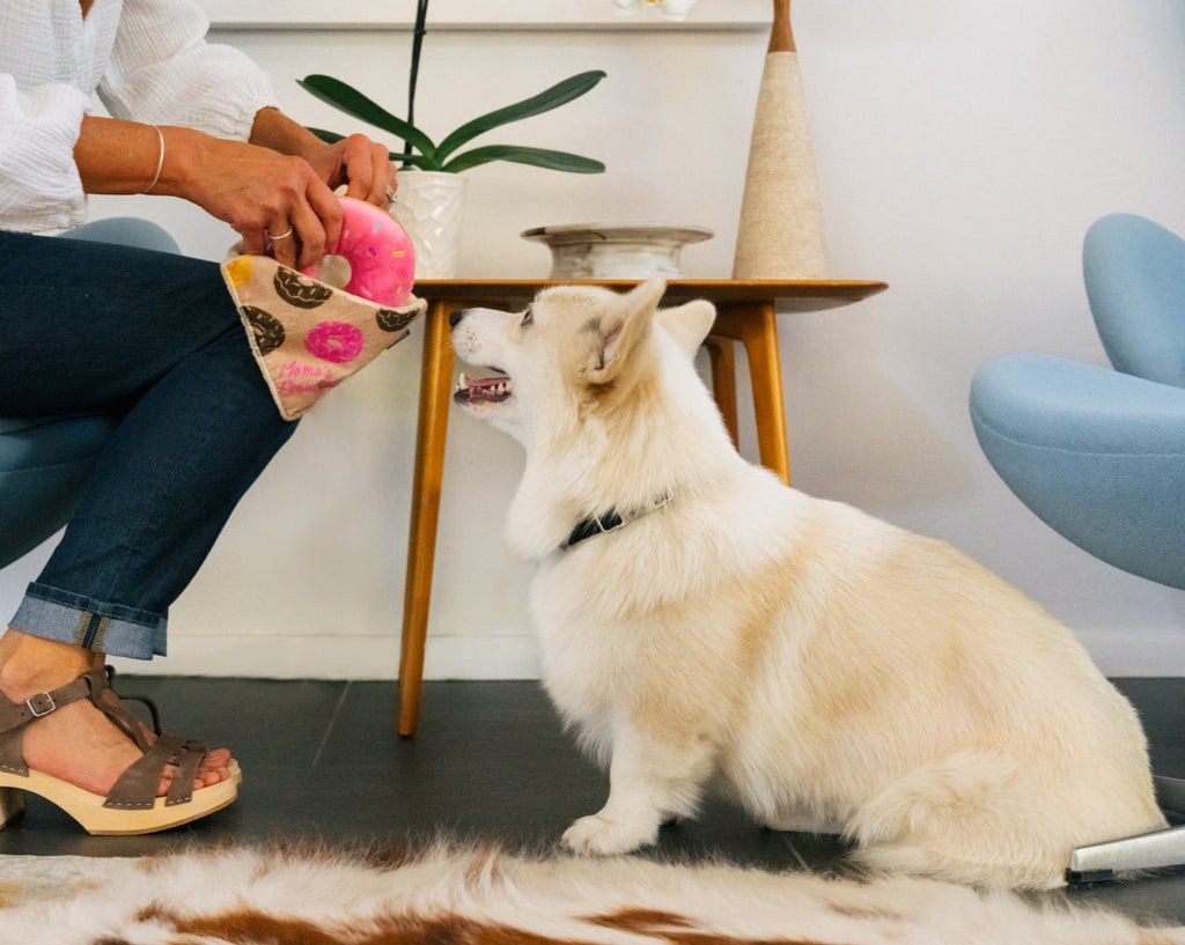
[request] Tell me the width of the pink donut plush toy at (372, 256) in the real world. Use feet.
[reply] 0.4
[request] How long is the wooden side table at (438, 383) in reality in feet?
[reply] 1.8
[request] Please, the length of the rolled jean cuff at (90, 624) in feet?
[reply] 0.4
[request] Determine the length of the white corgi dog at (778, 625). Use feet.
[reply] 2.3
[request] How wide is the fabric pouch with donut print at (309, 330) from the gripper's point of view in feet?
[reply] 0.5
